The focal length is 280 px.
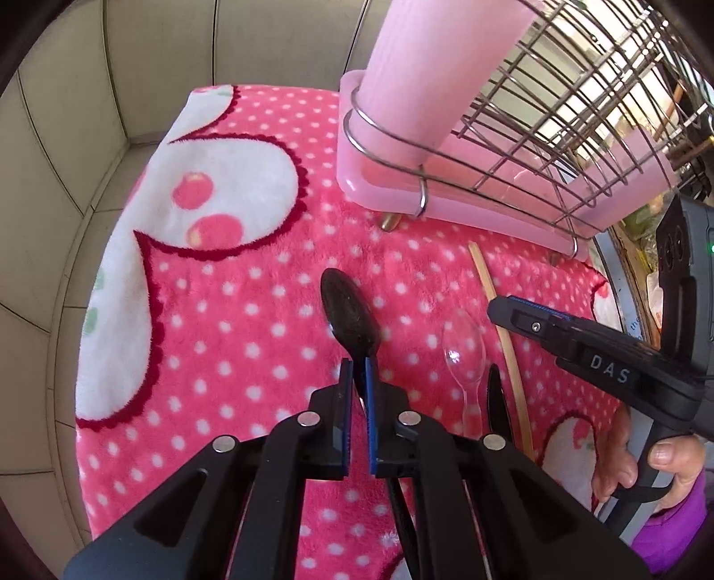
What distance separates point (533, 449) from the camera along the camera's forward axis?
0.146 m

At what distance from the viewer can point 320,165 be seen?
0.185 metres

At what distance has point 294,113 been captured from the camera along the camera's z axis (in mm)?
200

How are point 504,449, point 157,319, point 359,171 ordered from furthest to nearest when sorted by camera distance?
point 359,171, point 157,319, point 504,449

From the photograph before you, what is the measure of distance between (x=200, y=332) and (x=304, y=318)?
55mm

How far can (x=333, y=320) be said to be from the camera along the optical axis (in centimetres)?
13.5

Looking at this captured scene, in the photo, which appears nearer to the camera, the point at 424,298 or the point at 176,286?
the point at 176,286

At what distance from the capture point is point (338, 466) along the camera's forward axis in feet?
0.208

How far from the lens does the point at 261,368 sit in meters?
0.125

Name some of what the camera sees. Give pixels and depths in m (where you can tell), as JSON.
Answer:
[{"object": "black spoon", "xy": [350, 312], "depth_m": 0.136}, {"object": "purple sleeve", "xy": [670, 531]}, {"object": "pink polka-dot blanket", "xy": [250, 312], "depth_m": 0.134}, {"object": "chopstick", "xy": [499, 330], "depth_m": 0.170}, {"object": "clear plastic spoon", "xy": [464, 352]}]

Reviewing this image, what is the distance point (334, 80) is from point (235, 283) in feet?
2.637

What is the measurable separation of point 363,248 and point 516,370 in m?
0.131

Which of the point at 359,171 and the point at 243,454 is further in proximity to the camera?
the point at 359,171

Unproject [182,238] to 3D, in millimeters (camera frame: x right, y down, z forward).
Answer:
(-104, -34, 138)

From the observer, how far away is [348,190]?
0.487 ft

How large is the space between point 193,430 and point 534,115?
1225 millimetres

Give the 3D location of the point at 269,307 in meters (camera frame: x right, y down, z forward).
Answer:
(-0.046, 0.007, 0.138)

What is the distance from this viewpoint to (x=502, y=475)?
51 millimetres
